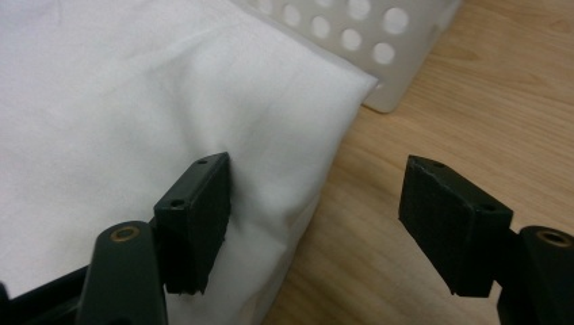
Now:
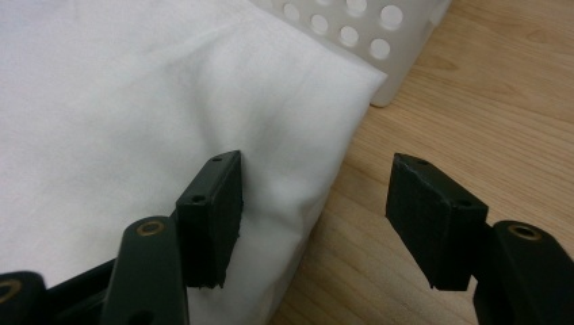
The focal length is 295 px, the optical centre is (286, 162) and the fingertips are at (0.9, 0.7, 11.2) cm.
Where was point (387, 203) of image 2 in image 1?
[401, 206]
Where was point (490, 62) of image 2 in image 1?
[513, 52]
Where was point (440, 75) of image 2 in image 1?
[460, 65]
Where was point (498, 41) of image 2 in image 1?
[520, 31]
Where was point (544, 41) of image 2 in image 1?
[568, 30]
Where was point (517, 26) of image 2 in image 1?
[539, 16]
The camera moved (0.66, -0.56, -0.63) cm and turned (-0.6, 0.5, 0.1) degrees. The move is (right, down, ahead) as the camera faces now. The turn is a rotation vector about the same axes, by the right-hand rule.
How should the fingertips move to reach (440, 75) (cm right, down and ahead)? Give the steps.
In image 1: (460, 65)
Lens distortion: small
Without the rotation = (460, 65) rotated by (0.6, -0.5, -0.1) degrees = (457, 62)
Parallax in x = 457 - 440 = 17 px
Pixels from centre = 457 - 286 = 171 px
Depth = (focal length * move right - pixels from centre * move ahead) / parallax = (295 * 0.66 - 171 * (-0.63)) / 17 = (194.7 - (-107.73)) / 17 = 302.43 / 17 = 17.8 cm
Right of the camera = (x - centre x) * depth / focal length = (440 - 286) * 17.8 / 295 = 9.3 cm
Down from the camera = (y - centre y) * depth / focal length = (75 - 162) * 17.8 / 295 = -5.2 cm
From the fingertips = (right, down, depth) - fingertips = (9.3, -5.2, 17.8) - (0.9, 0.7, 11.2) = (8.4, -5.9, 6.6) cm
Would closing now pinch that exact spot? no
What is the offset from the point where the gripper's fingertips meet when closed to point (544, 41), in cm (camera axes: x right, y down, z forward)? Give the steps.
In image 1: (568, 30)
Lens distortion: small
Without the rotation = (568, 30) rotated by (0.6, -0.5, -0.1) degrees = (564, 27)
Parallax in x = 564 - 544 = 20 px
Pixels from centre = 564 - 286 = 278 px
Depth = (focal length * move right - pixels from centre * move ahead) / parallax = (295 * 0.66 - 278 * (-0.63)) / 20 = (194.7 - (-175.14)) / 20 = 369.84 / 20 = 18.5 cm
Right of the camera = (x - centre x) * depth / focal length = (544 - 286) * 18.5 / 295 = 16.2 cm
Down from the camera = (y - centre y) * depth / focal length = (41 - 162) * 18.5 / 295 = -7.6 cm
From the fingertips = (right, down, depth) - fingertips = (16.2, -7.6, 18.5) - (0.9, 0.7, 11.2) = (15.3, -8.3, 7.3) cm
Would closing now pinch that exact spot? no
